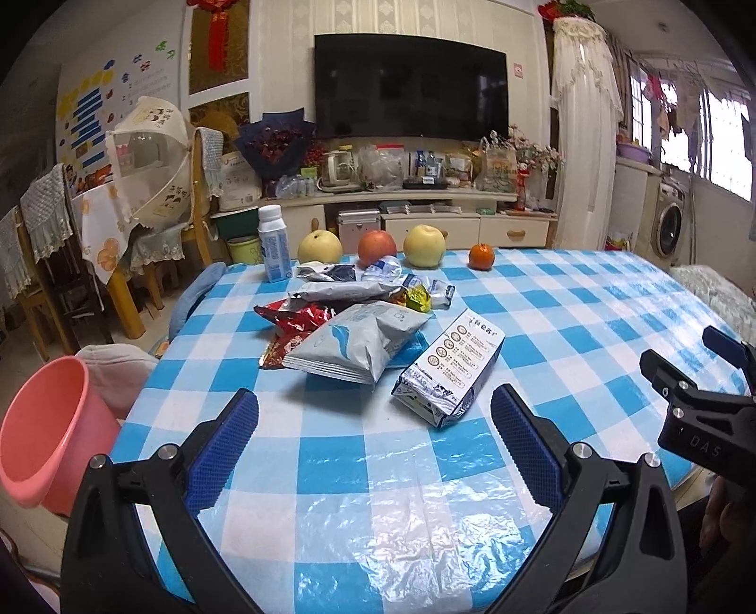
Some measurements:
### Quick check: width of the red apple at pixel 377,248 (centimetres)? Number only.
7.1

### Which has the larger depth value, the white-and-blue carton-like bag at pixel 449,373 or the red apple at pixel 377,248?
red apple

### Can you measure the blue-checked table at pixel 425,473 to the white-and-blue carton-like bag at pixel 449,373 (centimetres)? Number only.
9.0

### I'm trying to figure out if the orange at pixel 481,256 or the red wrapper at pixel 298,326 is closer to the camera. Which?
red wrapper

### How far from the camera would you say the grey-blue bag at pixel 359,345 is (centimetres)? Number only.
23.8

### Of the white bottle at pixel 274,243 and the blue-checked table at pixel 425,473, which one is farther from the camera?
white bottle

